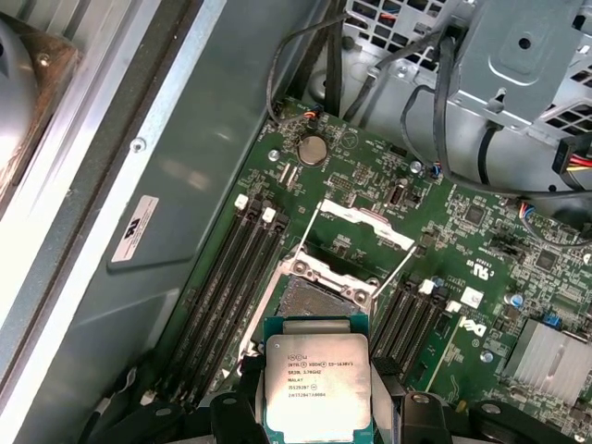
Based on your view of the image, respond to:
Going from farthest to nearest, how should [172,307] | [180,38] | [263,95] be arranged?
[172,307], [263,95], [180,38]

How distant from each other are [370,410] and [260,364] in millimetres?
47

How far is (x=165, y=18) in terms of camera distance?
0.374 feet

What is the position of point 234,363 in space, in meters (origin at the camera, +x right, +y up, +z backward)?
(-0.043, -0.097, -0.258)

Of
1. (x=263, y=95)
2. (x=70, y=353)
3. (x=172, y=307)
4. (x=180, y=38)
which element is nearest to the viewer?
(x=180, y=38)

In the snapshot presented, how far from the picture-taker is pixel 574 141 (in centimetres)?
21.5

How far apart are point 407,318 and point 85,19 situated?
13.51 inches

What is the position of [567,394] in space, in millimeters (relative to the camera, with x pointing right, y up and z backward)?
(181, -112, -241)

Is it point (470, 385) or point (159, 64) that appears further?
point (470, 385)

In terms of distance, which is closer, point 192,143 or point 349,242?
point 192,143

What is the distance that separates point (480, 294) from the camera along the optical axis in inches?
10.01

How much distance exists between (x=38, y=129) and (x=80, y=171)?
233mm

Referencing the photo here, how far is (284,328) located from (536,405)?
0.704ft

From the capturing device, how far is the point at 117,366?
0.721 ft

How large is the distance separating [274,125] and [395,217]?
0.108m

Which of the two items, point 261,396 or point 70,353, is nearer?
point 261,396

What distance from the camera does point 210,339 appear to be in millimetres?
259

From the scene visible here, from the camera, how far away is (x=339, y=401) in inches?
5.63

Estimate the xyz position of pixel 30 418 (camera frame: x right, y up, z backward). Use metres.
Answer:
(-0.111, -0.080, -0.151)

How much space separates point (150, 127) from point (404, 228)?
19.1 cm

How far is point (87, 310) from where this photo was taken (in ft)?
0.488

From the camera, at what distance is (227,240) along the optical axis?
0.848ft

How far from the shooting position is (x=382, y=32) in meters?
0.251
